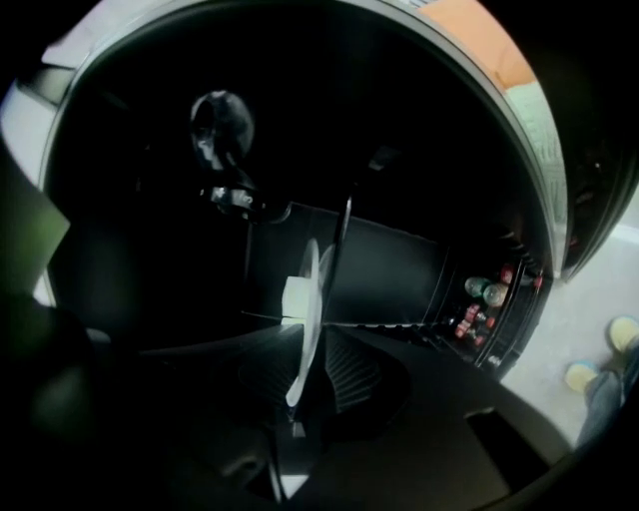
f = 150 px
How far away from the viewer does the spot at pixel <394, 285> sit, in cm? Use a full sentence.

The spot at pixel <394, 285> lies at roughly 37.9cm from the camera.

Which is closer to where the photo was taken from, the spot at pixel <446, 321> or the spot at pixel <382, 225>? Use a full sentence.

Between the spot at pixel <446, 321> and the spot at pixel <382, 225>, the one that comes first in depth is the spot at pixel <382, 225>.

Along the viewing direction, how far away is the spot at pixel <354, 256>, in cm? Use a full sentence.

The range from the camera to the spot at pixel <354, 256> is 35.2cm.

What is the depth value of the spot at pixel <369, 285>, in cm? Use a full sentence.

The z-distance from the camera to the spot at pixel <369, 285> is 37.2cm.

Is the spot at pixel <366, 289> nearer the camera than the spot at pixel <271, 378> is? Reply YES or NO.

NO.

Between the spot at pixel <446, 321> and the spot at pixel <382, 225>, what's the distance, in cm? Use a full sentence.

A string stretched from the spot at pixel <446, 321> to the spot at pixel <382, 225> would measure 42.8cm.

